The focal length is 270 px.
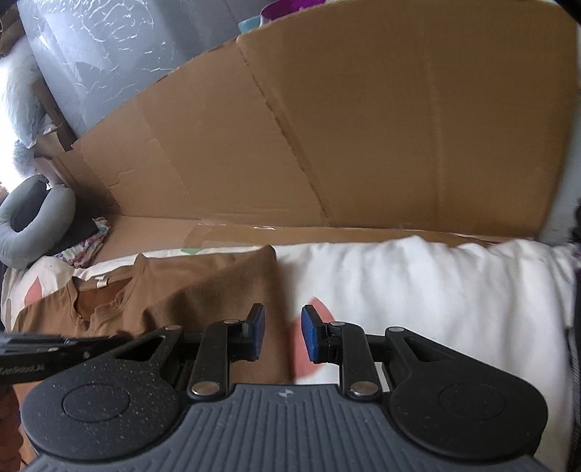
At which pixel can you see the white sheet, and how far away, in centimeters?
(435, 298), 17.2 centimeters

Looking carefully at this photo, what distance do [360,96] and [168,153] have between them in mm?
269

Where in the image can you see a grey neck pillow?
(36, 223)

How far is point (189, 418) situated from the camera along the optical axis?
0.045 m

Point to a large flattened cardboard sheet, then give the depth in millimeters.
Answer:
(326,145), 208 millimeters

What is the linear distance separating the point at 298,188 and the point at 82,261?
49.3 cm

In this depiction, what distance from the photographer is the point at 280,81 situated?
0.554 feet

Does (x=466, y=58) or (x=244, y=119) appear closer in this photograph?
(x=466, y=58)

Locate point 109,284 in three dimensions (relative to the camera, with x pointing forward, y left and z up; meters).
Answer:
(0.330, 0.261, -0.055)

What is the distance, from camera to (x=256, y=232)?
338 millimetres

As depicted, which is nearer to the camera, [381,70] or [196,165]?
[381,70]

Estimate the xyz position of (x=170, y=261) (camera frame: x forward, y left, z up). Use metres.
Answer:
(0.308, 0.143, -0.017)

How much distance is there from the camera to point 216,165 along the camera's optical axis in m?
0.300

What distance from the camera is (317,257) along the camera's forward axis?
253 mm

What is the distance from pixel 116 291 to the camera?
31.6 cm

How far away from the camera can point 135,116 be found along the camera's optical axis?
11.60 inches

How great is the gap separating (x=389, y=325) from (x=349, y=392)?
142 mm

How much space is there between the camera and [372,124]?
17.4cm

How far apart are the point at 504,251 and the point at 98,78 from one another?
583 millimetres

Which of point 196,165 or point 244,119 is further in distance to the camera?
point 196,165
